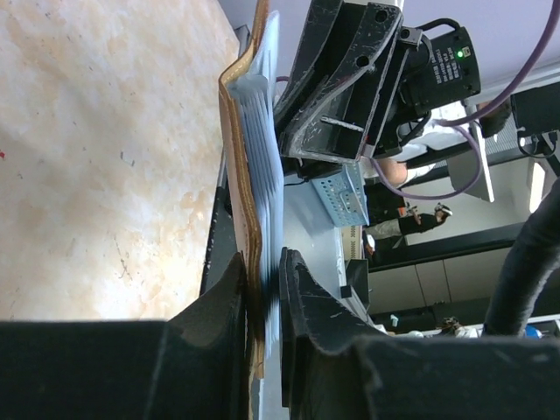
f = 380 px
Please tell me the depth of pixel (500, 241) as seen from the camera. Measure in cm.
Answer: about 435.6 centimetres
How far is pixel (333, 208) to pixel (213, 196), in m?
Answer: about 0.547 metres
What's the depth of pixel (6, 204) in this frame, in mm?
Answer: about 192 millimetres
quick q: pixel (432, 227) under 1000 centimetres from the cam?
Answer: yes
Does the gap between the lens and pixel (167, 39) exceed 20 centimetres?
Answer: yes
